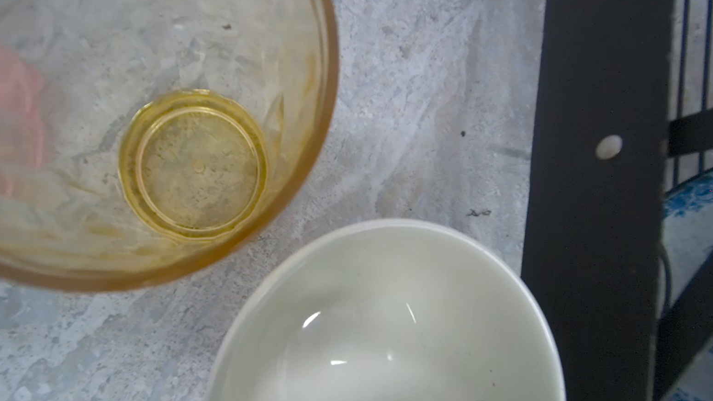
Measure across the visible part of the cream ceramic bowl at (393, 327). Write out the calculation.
Actual size ≈ 10.8 cm
Opposite edges: (214, 365), (560, 365)
Size in the image = 560 - 214 = 346 px
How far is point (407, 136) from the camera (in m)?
0.160
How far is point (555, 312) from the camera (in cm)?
12.5
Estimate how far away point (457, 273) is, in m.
0.105
